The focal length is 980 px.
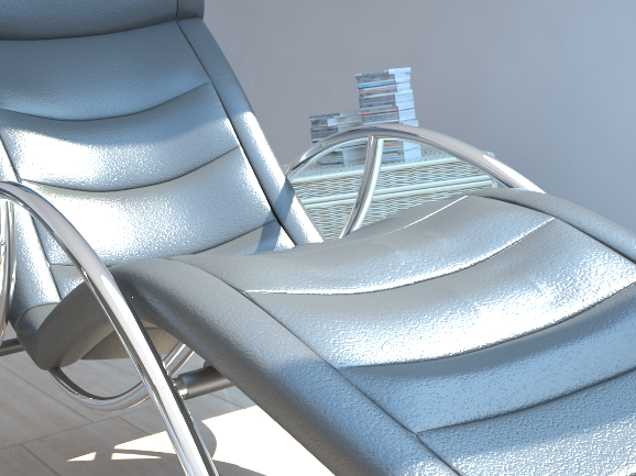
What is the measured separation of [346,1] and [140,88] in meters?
2.35

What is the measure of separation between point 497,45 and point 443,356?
2.72 metres

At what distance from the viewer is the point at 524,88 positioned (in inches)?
142

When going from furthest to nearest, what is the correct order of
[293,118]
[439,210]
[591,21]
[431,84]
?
1. [293,118]
2. [431,84]
3. [591,21]
4. [439,210]

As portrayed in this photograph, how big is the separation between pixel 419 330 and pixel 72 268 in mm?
937

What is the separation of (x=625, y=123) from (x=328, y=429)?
2567mm

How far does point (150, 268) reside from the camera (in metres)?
1.25

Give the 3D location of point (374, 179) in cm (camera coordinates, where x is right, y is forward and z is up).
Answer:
(12, 201, 12)

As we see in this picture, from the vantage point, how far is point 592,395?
109cm

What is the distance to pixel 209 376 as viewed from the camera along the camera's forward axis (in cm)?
116

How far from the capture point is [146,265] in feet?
4.15

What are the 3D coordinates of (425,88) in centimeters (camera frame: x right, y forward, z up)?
(45, 407, 62)

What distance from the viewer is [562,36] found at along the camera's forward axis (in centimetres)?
340

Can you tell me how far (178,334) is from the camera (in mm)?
1162

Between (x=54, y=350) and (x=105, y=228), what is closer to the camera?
(x=54, y=350)

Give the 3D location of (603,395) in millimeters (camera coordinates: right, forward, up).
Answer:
(313, 1091, -172)

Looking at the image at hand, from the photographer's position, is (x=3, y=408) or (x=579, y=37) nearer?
(x=3, y=408)

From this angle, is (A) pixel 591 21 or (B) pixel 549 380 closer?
(B) pixel 549 380

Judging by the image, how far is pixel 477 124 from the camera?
12.6 feet

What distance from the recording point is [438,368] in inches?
42.9

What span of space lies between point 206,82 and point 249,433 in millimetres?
825

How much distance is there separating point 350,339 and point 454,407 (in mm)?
151

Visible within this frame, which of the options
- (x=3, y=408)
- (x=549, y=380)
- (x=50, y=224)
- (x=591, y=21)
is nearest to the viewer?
(x=549, y=380)
